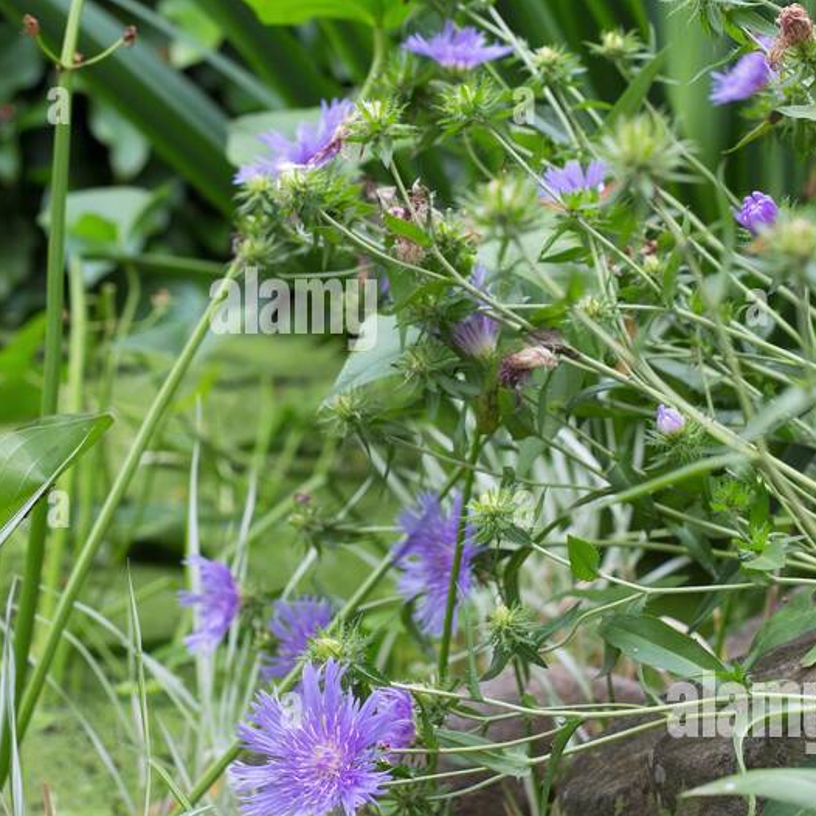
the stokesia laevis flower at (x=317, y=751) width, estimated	8 cm
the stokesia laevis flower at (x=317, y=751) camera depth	113 cm
